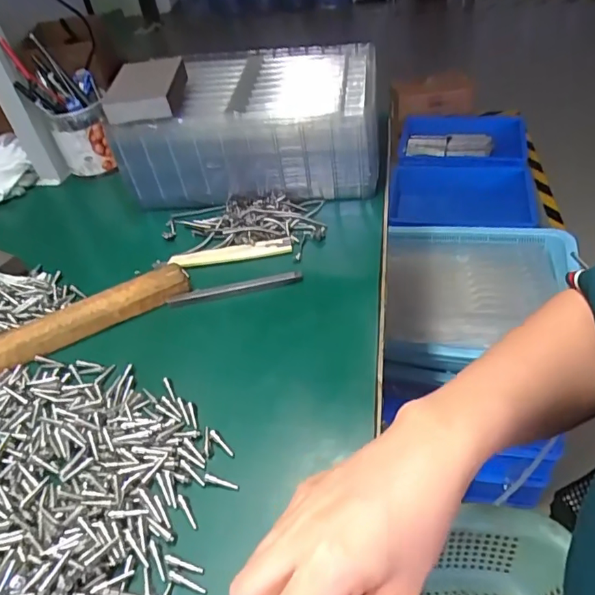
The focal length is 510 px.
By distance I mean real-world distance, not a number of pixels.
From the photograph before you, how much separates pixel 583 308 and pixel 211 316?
0.289 metres

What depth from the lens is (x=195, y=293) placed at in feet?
1.519

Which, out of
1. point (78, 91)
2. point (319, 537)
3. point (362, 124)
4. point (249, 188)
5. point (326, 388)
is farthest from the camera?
point (78, 91)

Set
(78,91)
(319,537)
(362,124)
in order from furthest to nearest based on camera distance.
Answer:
1. (78,91)
2. (362,124)
3. (319,537)

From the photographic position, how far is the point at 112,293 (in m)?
0.458

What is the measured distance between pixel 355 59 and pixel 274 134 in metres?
0.161

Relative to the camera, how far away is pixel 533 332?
0.333 meters

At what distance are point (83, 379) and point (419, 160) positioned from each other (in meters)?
1.367

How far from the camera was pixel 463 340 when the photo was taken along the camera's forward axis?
0.775m

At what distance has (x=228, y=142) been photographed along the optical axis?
0.502 metres

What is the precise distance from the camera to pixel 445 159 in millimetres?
1584

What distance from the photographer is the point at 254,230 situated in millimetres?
509

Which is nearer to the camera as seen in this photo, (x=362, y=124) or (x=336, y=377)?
(x=336, y=377)

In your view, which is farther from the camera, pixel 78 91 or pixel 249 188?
pixel 78 91

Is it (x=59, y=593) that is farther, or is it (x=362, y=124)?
(x=362, y=124)

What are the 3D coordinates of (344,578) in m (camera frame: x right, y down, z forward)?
(0.021, 0.125, 0.224)

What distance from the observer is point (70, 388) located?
40.1cm

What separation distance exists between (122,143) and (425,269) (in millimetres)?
533

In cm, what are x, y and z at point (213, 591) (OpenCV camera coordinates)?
(-4.7, 16.6, 28.6)

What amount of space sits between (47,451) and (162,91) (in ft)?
1.212

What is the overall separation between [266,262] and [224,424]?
0.180m

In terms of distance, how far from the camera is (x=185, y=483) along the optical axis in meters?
0.333

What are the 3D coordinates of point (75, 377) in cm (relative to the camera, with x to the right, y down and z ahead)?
(-18.0, 6.5, 41.1)
